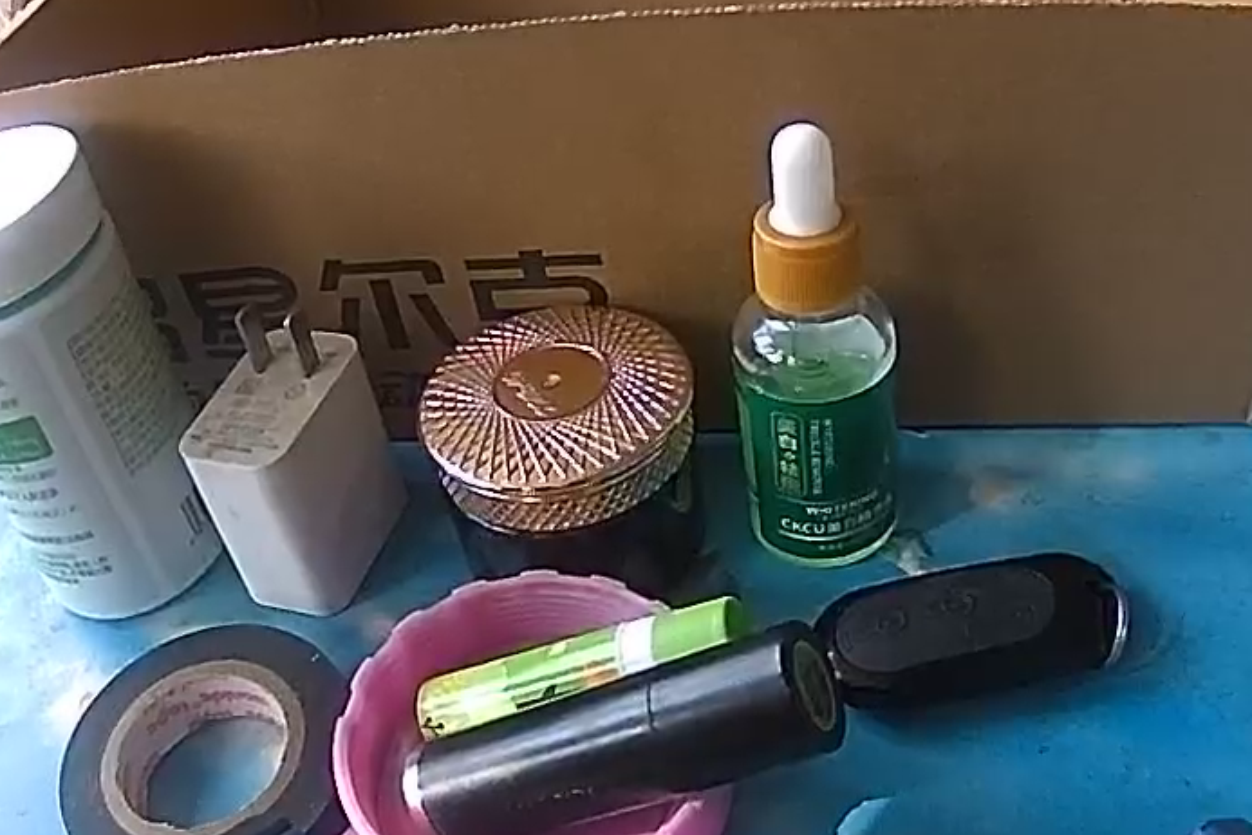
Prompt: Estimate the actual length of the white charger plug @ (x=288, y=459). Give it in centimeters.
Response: about 7.0 centimeters

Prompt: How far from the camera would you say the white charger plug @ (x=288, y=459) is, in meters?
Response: about 0.274 meters

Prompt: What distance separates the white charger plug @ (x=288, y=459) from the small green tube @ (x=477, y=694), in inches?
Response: about 2.6 inches

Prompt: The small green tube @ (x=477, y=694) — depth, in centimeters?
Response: about 25.9 centimeters

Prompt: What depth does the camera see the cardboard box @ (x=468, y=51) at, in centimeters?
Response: about 25.8 centimeters

